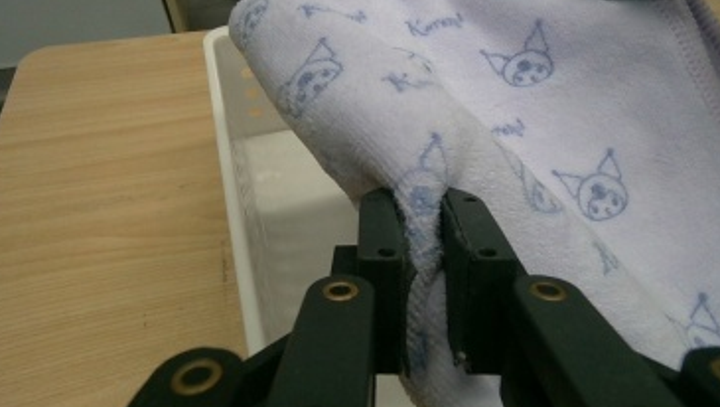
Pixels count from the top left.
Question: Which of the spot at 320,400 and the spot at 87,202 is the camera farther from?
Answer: The spot at 87,202.

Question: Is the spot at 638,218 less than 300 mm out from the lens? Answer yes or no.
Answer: Yes.

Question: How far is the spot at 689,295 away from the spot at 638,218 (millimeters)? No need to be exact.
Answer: 30 mm.

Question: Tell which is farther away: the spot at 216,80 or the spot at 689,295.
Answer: The spot at 216,80.

